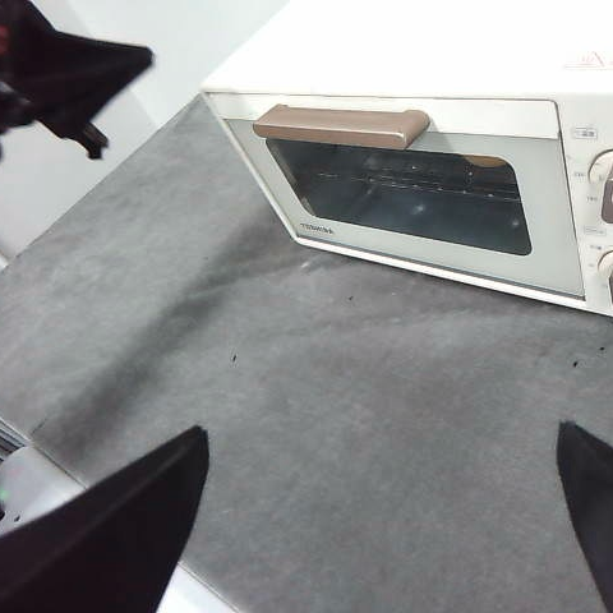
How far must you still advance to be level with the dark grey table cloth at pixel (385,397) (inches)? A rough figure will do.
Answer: 12 in
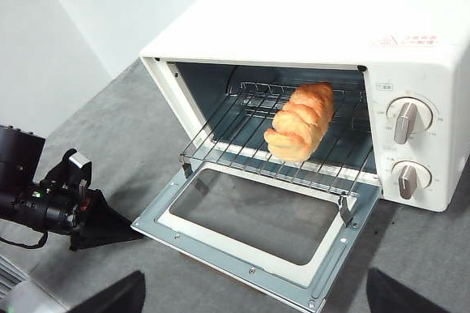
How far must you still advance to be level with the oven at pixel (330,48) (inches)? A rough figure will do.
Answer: 9 in
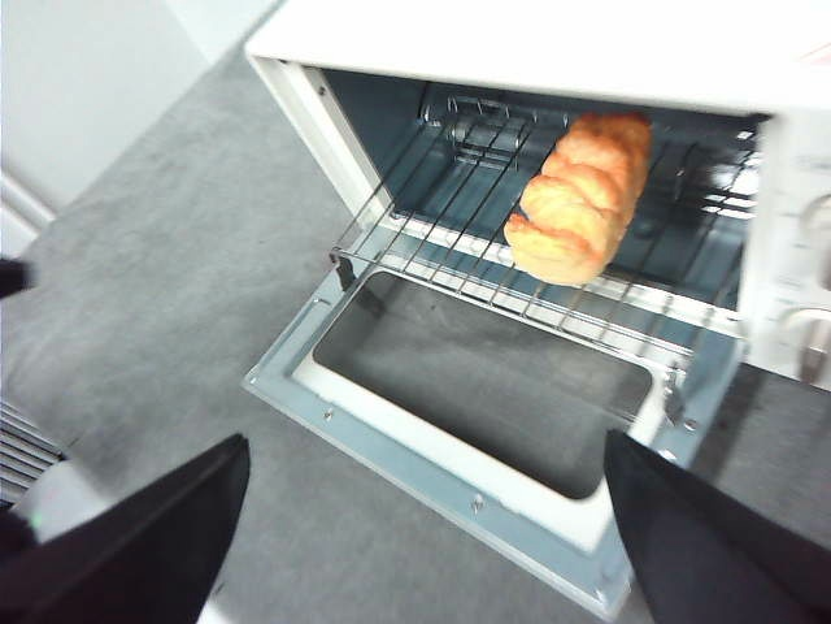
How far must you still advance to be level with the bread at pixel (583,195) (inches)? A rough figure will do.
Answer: 8 in
